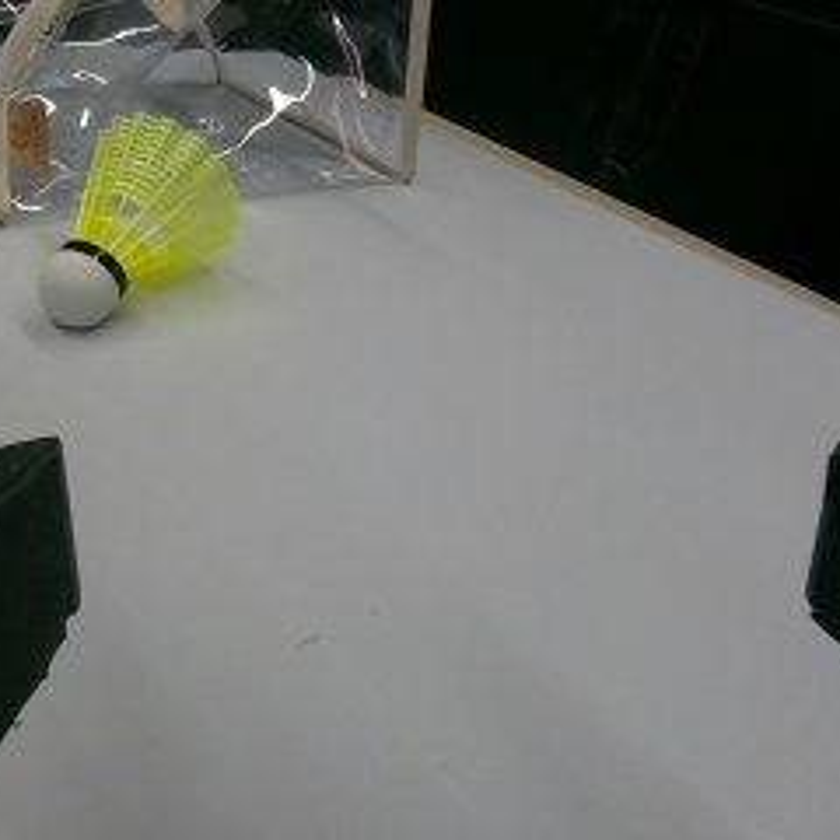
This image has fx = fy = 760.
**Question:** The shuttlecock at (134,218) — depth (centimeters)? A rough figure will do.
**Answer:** 27 cm

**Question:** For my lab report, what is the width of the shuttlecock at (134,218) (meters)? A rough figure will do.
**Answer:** 0.05 m

